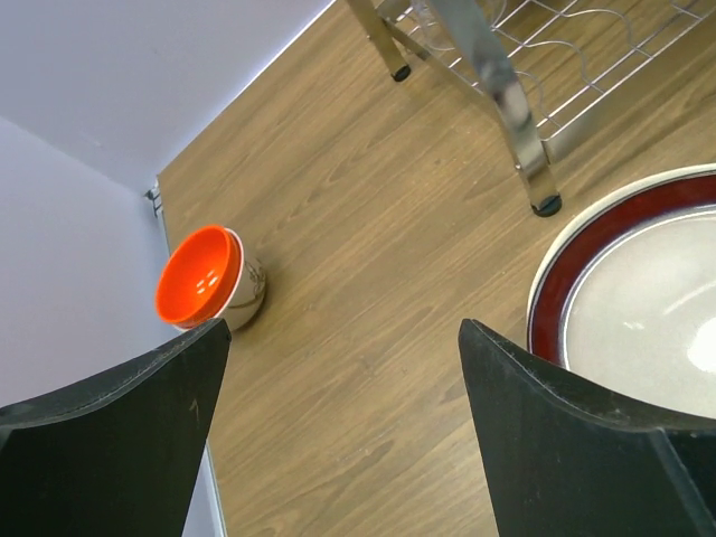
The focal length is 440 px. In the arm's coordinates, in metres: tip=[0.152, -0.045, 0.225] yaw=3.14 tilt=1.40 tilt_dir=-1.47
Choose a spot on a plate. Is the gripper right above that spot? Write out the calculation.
Plate: at (622, 304)
Going straight down, the gripper lands at: (508, 421)
Offset right in the picture ≈ 0.089 m
Offset up in the picture ≈ 0.053 m
Picture right, in the arm's axes = (cos(yaw), sin(yaw)) = (cos(3.14), sin(3.14)) = (-1.000, 0.002)
Picture up, in the arm's axes = (-sin(yaw), cos(yaw)) = (-0.002, -1.000)
Move = offset right × picture right + offset up × picture up = 0.089 × (-1.000, 0.002) + 0.053 × (-0.002, -1.000) = (-0.089, -0.053) m
New position = tip + move = (0.152, -0.045) + (-0.089, -0.053) = (0.063, -0.098) m
Distance to move = √((-0.089)² + (-0.053)²) = 0.104 m
Lined up (within 0.02 m)? 0.104 ≥ 0.02, so no
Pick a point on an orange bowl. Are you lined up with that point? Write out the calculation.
Orange bowl: at (199, 274)
Going straight down, the gripper lands at: (508, 421)
Offset right in the picture ≈ -0.300 m
Offset up in the picture ≈ 0.178 m
Picture right, in the arm's axes = (cos(yaw), sin(yaw)) = (cos(3.14), sin(3.14)) = (-1.000, 0.002)
Picture up, in the arm's axes = (-sin(yaw), cos(yaw)) = (-0.002, -1.000)
Move = offset right × picture right + offset up × picture up = -0.300 × (-1.000, 0.002) + 0.178 × (-0.002, -1.000) = (0.300, -0.179) m
New position = tip + move = (0.152, -0.045) + (0.300, -0.179) = (0.452, -0.224) m
Distance to move = √(0.300² + (-0.179)²) = 0.349 m
Lined up (within 0.02 m)? 0.349 ≥ 0.02, so no
